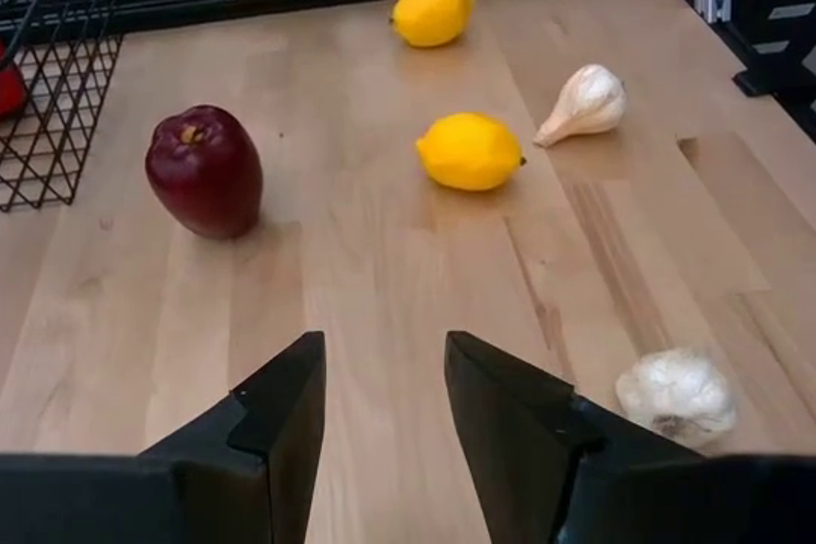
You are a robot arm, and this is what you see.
### Quick one: is the red apple @ (203,163) under 0.1 meters wide? Answer in JSON.
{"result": true}

### distance camera the garlic bulb @ (591,103)
Give it in m. Answer in JSON.
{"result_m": 0.342}

### From the camera, how far is the red apple @ (203,163) in m? Answer in JSON.
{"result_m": 0.288}

